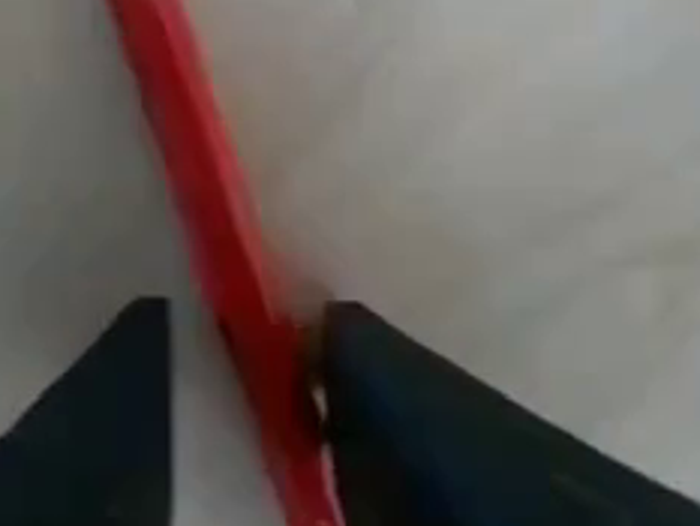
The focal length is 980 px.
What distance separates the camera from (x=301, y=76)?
7.7cm

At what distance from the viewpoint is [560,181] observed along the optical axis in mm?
82

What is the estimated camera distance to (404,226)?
0.266 feet

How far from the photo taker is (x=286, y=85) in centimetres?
7.6

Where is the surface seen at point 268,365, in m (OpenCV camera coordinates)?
(-0.007, 0.009, 0.085)

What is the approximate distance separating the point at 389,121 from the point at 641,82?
2.0 cm

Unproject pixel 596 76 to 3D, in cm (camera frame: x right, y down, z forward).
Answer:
(1.9, -1.5, 8.1)

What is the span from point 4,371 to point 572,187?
0.049 m

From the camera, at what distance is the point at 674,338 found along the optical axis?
86mm

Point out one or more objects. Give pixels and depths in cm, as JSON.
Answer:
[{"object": "red pencil", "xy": [163, 43], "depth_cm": 7.5}]

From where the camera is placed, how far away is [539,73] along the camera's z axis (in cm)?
8.0

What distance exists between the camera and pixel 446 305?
0.083 meters

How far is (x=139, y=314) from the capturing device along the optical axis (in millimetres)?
79
